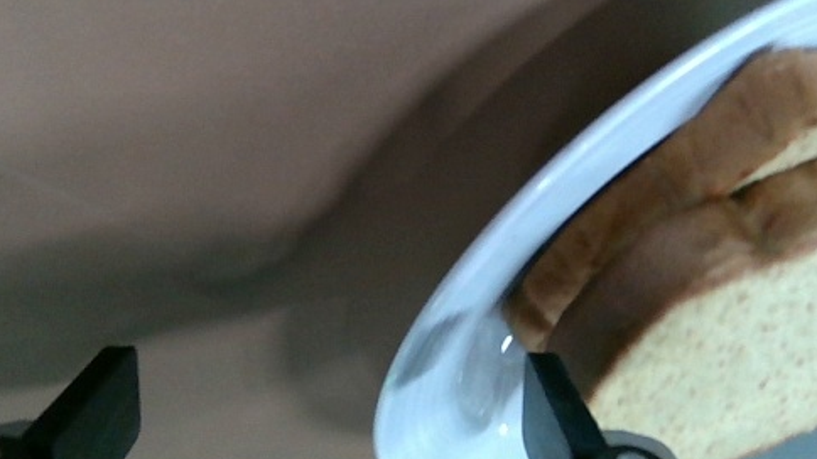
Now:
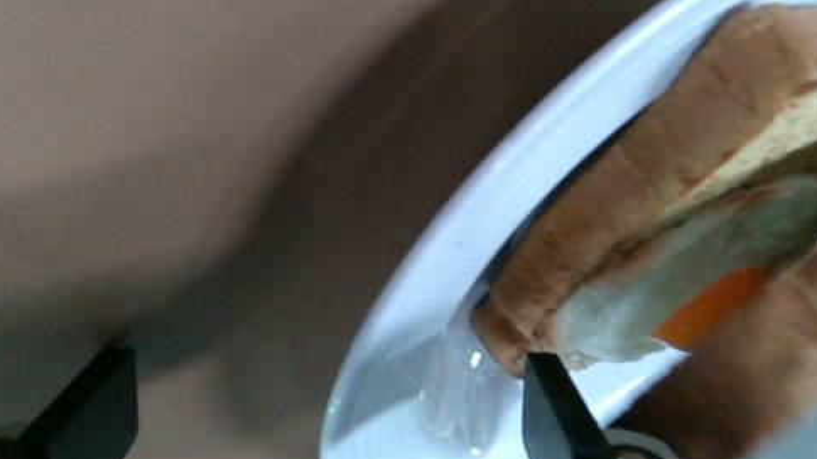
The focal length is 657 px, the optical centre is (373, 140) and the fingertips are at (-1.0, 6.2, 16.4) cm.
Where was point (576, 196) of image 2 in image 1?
[609, 203]
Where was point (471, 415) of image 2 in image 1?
[500, 397]
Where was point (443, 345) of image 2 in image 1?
[479, 331]
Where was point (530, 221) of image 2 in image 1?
[569, 222]
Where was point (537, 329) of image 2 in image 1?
[564, 318]
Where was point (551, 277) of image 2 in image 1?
[580, 272]
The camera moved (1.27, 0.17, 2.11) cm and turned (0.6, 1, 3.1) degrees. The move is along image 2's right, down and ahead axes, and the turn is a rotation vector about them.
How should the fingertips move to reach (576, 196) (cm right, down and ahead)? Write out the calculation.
In image 1: (609, 203)
Lens distortion: small
Corrected for the turn = (609, 203) rotated by (-0.6, -1, -3.1) degrees = (600, 197)
Disparity in x = 600 − 576 = 24 px
Pixels from centre = 600 − 373 = 227 px
Depth = (focal length × move right − pixels from centre × move ahead) ÷ disparity = (657 × 1.27 − 227 × 2.11) ÷ 24 = (834.39 − 478.97) ÷ 24 = 355.42 ÷ 24 = 14.8 cm
Right of the camera = (x − centre x) × depth ÷ focal length = (576 − 373) × 14.8 ÷ 657 = 4.6 cm
Down from the camera = (y − centre y) × depth ÷ focal length = (196 − 140) × 14.8 ÷ 657 = 1.3 cm
Offset = (right, down, depth) − fingertips = (4.6, 1.3, 14.8) − (-1.0, 6.2, 16.4) = (5.6, -4.9, -1.6) cm
If I closed now, would that point be between the fingertips? no
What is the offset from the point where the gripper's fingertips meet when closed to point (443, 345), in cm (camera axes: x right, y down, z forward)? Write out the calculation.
In image 1: (479, 331)
Lens distortion: small
Corrected for the turn = (479, 331) rotated by (-0.6, -1, -3.1) degrees = (478, 332)
Disparity in x = 478 − 443 = 35 px
Pixels from centre = 478 − 373 = 105 px
Depth = (focal length × move right − pixels from centre × move ahead) ÷ disparity = (657 × 1.27 − 105 × 2.11) ÷ 35 = (834.39 − 221.55) ÷ 35 = 612.84 ÷ 35 = 17.5 cm
Right of the camera = (x − centre x) × depth ÷ focal length = (443 − 373) × 17.5 ÷ 657 = 1.9 cm
Down from the camera = (y − centre y) × depth ÷ focal length = (345 − 140) × 17.5 ÷ 657 = 5.5 cm
Offset = (right, down, depth) − fingertips = (1.9, 5.5, 17.5) − (-1.0, 6.2, 16.4) = (2.9, -0.7, 1.1) cm
If I closed now, would that point be between the fingertips? maybe
